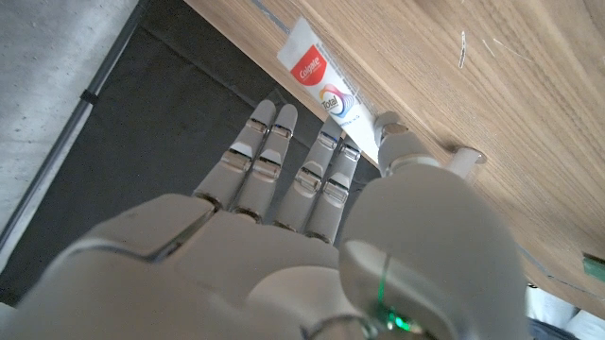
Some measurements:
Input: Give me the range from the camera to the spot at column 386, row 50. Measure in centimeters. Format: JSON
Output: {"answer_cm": 25.2}
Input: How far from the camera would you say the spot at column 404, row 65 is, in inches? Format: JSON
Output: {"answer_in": 10.0}
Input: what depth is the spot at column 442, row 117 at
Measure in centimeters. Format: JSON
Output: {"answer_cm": 29.0}
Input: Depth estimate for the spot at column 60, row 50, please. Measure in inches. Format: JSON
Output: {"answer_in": 18.8}
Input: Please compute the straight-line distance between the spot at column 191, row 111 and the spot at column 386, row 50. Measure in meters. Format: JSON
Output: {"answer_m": 0.532}
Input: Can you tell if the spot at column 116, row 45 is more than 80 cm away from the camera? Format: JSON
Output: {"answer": false}
